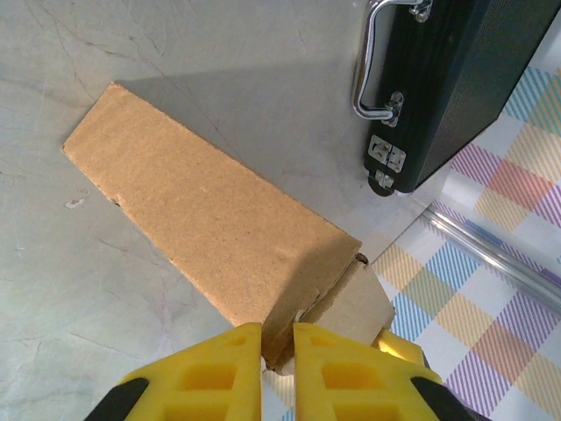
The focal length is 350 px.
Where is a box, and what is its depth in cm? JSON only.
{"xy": [219, 219], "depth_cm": 11.4}
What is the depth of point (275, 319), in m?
0.10
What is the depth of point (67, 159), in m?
0.17
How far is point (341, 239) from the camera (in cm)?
10.2
